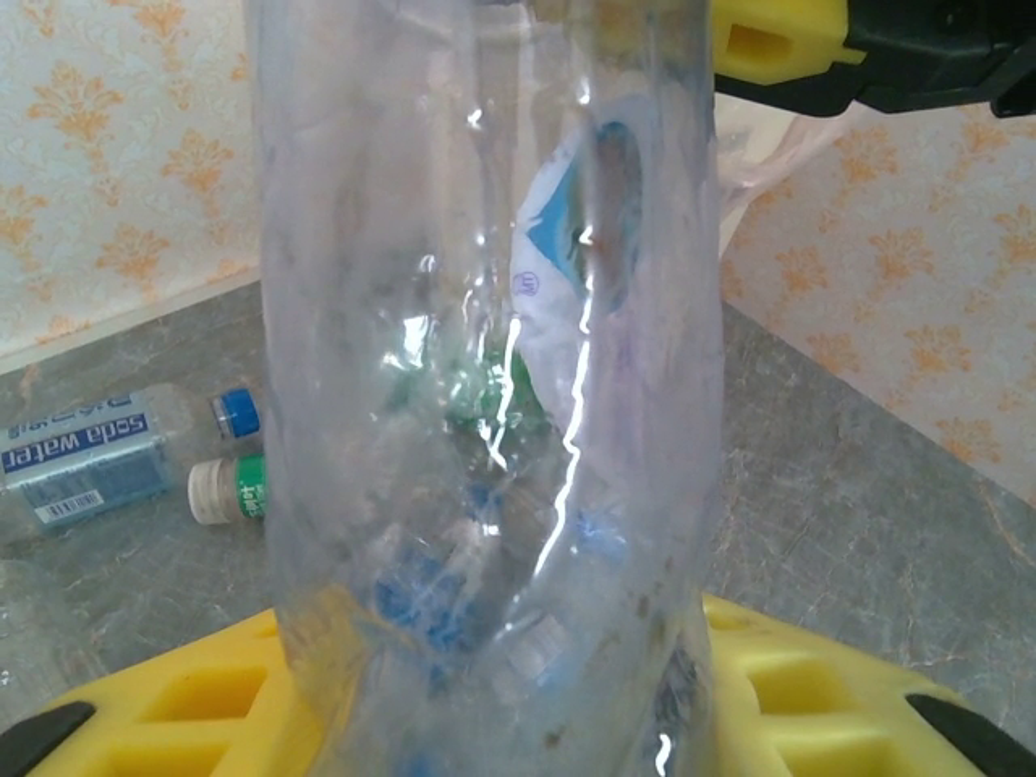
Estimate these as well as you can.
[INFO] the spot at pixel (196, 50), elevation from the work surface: 18.5 centimeters
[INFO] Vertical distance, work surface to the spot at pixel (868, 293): 4.9 centimeters
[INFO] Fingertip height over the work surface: 29.0 centimeters
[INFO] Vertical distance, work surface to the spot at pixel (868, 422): 0.0 centimeters
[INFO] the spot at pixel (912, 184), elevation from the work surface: 15.3 centimeters
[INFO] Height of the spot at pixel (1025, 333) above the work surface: 8.7 centimeters
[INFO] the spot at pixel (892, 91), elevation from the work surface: 35.0 centimeters
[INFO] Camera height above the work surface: 38.1 centimeters
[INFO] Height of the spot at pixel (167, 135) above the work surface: 12.7 centimeters
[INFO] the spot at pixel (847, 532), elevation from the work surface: 0.0 centimeters
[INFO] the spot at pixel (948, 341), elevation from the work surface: 4.7 centimeters
